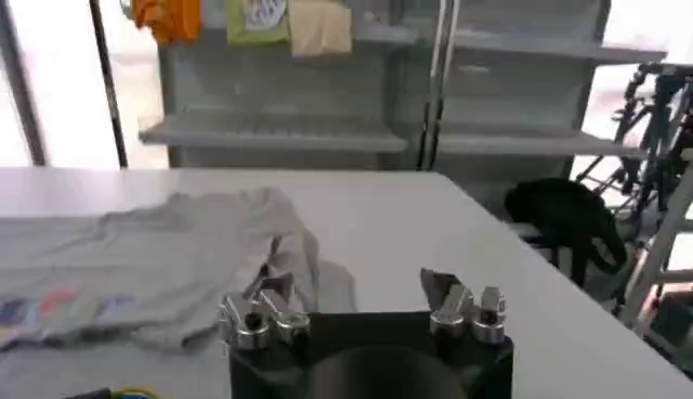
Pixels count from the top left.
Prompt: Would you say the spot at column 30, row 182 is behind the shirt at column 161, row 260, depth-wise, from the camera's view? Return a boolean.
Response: true

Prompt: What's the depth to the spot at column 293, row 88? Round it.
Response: 151 cm

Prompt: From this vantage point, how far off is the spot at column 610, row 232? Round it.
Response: 127 cm

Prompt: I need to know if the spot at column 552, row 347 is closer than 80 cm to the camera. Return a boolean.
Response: true

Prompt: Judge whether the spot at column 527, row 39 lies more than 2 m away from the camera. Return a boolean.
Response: false

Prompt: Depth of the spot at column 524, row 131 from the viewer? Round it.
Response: 159 cm

